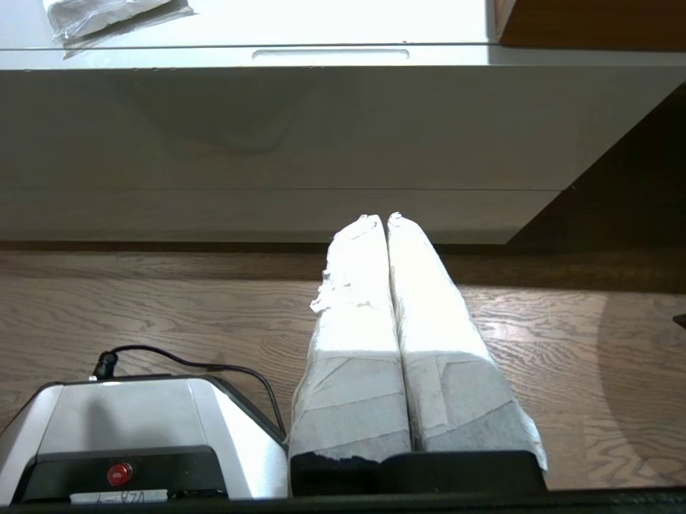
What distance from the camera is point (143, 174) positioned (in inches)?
21.51

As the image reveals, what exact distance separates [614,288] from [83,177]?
0.907 m

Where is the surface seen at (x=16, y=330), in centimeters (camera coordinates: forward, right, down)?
(89.6, -63.8, 14.5)

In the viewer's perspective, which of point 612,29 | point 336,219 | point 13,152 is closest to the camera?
point 612,29

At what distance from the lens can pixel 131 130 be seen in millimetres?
442

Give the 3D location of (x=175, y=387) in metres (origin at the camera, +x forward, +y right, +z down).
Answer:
(0.614, -0.224, 0.175)

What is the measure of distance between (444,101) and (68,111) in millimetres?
330

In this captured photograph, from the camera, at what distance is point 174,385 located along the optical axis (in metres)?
0.615

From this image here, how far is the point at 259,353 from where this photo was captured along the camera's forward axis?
2.849 feet

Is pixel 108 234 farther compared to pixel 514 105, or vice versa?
pixel 108 234

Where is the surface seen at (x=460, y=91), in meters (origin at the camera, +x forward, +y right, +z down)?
(0.366, 0.094, -0.132)

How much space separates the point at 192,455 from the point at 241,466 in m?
0.067

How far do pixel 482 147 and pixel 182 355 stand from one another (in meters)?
0.671

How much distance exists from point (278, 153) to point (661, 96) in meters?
0.346

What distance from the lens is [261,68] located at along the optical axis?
1.128ft

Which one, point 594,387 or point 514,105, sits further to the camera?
point 594,387

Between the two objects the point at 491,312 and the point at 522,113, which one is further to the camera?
the point at 491,312

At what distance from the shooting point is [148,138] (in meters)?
0.457

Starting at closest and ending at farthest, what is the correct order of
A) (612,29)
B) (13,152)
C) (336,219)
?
(612,29)
(13,152)
(336,219)

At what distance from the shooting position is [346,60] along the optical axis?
0.338m

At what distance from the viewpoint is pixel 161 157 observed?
1.647 ft

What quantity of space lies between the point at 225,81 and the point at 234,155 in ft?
0.449

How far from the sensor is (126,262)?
3.013ft
